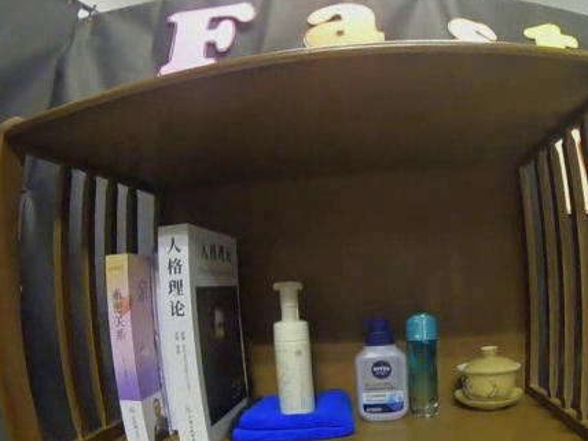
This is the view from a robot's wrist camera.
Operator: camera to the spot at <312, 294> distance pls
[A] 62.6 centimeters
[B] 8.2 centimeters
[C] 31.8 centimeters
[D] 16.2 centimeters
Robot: [A]
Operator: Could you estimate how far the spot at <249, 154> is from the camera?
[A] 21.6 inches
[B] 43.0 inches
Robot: [A]
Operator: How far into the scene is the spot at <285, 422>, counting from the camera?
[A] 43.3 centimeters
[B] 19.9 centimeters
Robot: [A]
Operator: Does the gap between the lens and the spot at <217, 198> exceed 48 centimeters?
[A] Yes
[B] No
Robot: [A]
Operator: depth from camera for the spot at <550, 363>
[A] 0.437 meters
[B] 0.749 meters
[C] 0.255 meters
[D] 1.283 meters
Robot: [A]
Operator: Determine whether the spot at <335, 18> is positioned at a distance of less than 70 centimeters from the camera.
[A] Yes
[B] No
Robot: [B]
